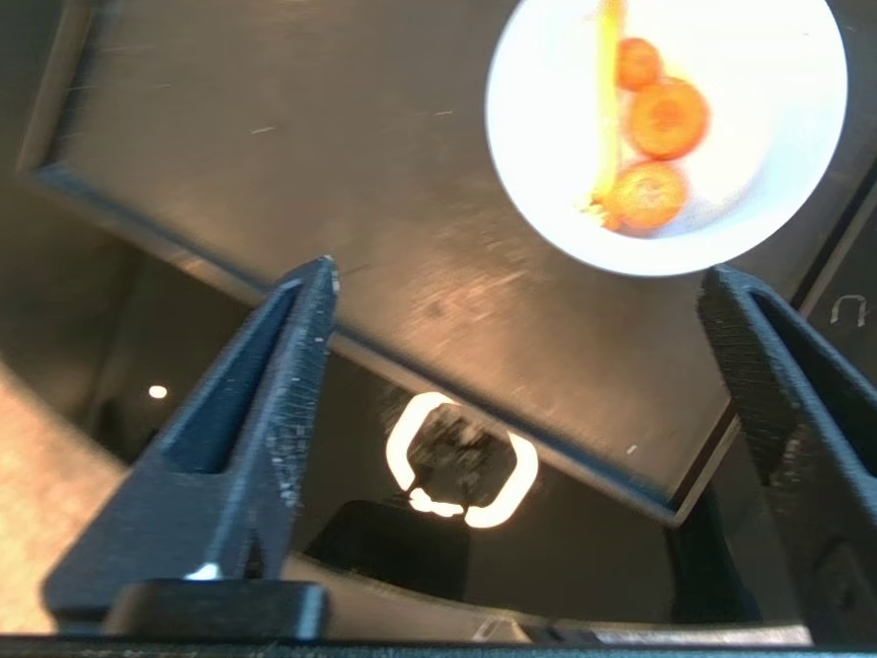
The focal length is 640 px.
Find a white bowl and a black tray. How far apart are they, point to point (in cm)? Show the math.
White bowl: pixel (731, 12), depth ≈ 23.8 cm
Black tray: pixel (257, 132), depth ≈ 30.9 cm
Offset across the image ≈ 20.5 cm
Depth offset = 30.9 - 23.8 = 7.1 cm
Distance = sqrt(offset across the image^2 + depth offset^2) = sqrt(20.5^2 + 7.1^2) = 21.7 cm
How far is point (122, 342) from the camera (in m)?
0.34
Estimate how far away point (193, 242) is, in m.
0.32
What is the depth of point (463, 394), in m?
0.30
